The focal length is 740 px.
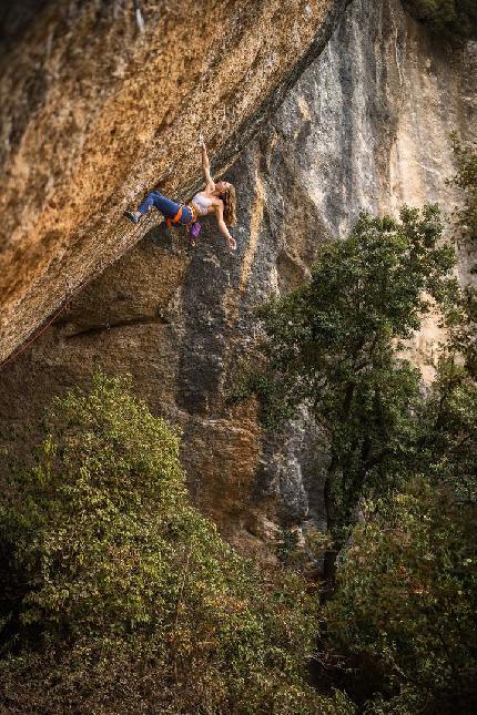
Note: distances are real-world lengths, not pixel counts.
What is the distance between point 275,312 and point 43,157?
9357 millimetres

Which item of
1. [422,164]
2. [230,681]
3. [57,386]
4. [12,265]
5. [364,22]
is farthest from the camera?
[422,164]

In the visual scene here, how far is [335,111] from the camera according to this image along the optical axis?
63.7 ft

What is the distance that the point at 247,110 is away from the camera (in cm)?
1348

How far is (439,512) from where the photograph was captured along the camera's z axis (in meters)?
11.8

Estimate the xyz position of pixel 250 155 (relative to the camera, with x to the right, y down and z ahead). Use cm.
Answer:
(27, -461, 1698)

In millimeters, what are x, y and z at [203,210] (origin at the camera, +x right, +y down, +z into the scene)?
(-532, -2245, 11320)

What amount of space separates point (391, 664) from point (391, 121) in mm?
16782

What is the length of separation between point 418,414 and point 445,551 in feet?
17.6

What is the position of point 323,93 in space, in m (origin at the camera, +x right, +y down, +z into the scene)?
(2.15, -6.68, 18.83)

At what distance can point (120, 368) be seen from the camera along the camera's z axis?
16500 millimetres

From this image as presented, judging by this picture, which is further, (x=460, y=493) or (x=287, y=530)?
(x=287, y=530)

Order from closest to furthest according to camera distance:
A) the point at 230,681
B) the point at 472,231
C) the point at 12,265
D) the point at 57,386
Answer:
the point at 12,265 → the point at 230,681 → the point at 472,231 → the point at 57,386

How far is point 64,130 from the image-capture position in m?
6.70

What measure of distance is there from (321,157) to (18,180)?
13709 mm

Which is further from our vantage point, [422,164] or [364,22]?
[422,164]

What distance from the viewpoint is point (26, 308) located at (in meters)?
9.82

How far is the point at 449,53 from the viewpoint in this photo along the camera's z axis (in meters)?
26.0

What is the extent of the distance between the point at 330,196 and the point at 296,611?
10711mm

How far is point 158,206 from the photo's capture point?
1068 centimetres

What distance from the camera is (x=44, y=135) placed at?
253 inches

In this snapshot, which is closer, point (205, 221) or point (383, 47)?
point (205, 221)

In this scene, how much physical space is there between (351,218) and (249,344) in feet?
17.7
